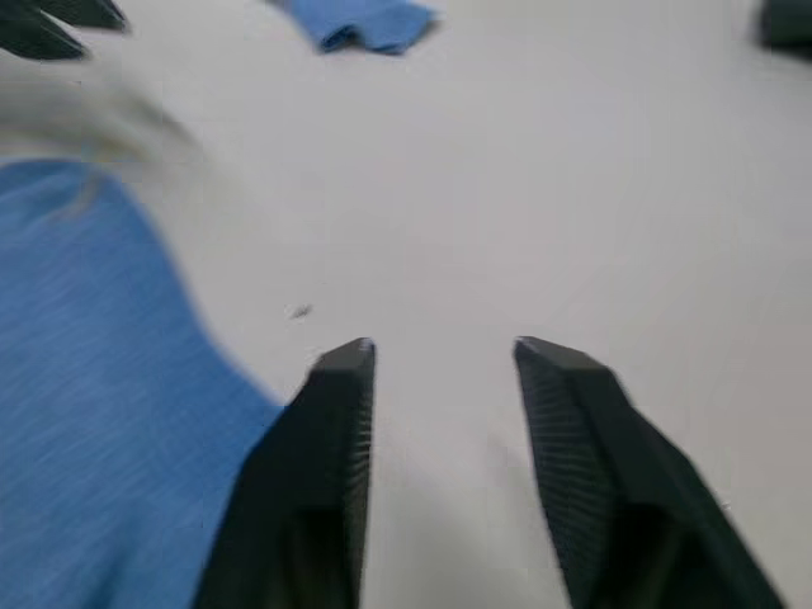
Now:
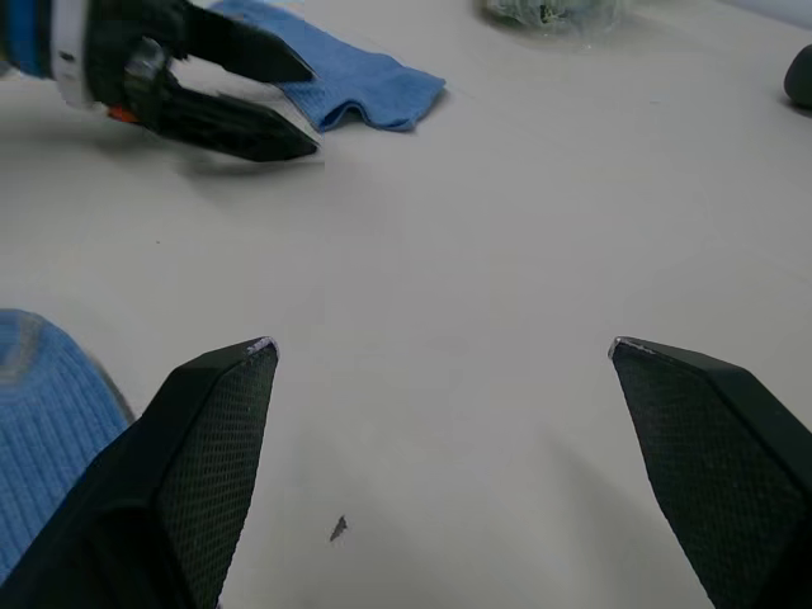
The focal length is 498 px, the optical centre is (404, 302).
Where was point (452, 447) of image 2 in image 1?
[392, 272]
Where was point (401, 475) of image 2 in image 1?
[352, 286]
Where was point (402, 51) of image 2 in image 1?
out of view
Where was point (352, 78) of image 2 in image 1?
[353, 7]
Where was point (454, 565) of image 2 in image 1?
[381, 336]
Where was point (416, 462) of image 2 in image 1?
[365, 279]
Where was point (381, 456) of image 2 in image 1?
[339, 273]
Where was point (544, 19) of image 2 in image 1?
out of view
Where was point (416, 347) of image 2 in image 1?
[377, 209]
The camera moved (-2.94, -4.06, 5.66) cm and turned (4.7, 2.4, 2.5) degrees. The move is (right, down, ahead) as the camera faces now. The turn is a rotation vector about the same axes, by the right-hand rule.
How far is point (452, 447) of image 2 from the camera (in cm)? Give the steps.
Same point in image 1: (392, 272)
Lens distortion: small
Without the rotation = (392, 272) rotated by (-4.7, -2.4, -2.5) degrees = (371, 314)
Shift in y = 314 - 447 = -133 px
Pixels from centre = 314 - 302 = 12 px
Depth = (focal length * move down - pixels from centre * move ahead) / shift = (498 * (-4.06) - 12 * 5.66) / (-133) = (-2021.88 - 67.92) / (-133) = -2089.8 / (-133) = 15.7 cm
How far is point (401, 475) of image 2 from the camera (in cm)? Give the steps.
Same point in image 1: (352, 286)
Lens distortion: small
Without the rotation = (352, 286) rotated by (-4.7, -2.4, -2.5) degrees = (331, 330)
Shift in y = 330 - 475 = -145 px
Pixels from centre = 330 - 302 = 28 px
Depth = (focal length * move down - pixels from centre * move ahead) / shift = (498 * (-4.06) - 28 * 5.66) / (-145) = (-2021.88 - 158.48) / (-145) = -2180.36 / (-145) = 15.0 cm
